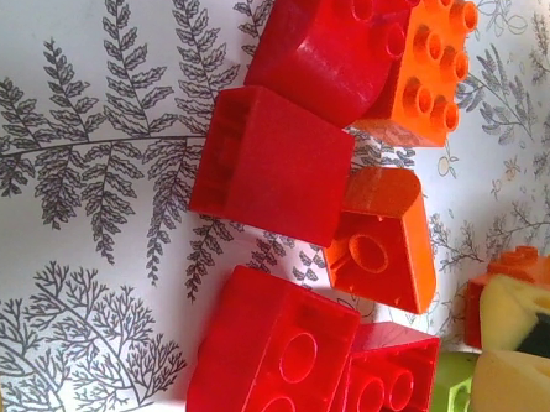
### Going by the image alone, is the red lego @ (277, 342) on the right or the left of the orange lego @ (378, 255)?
left

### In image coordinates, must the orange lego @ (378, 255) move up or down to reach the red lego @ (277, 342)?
down

